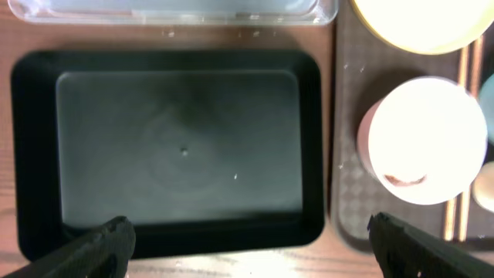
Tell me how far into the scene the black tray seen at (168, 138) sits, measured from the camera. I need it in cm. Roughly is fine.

Roughly 26 centimetres

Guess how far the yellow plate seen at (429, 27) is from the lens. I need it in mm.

Roughly 283 millimetres

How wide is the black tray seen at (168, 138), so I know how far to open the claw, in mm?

Roughly 269 millimetres

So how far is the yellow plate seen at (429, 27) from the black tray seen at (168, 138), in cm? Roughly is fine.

Roughly 32 centimetres

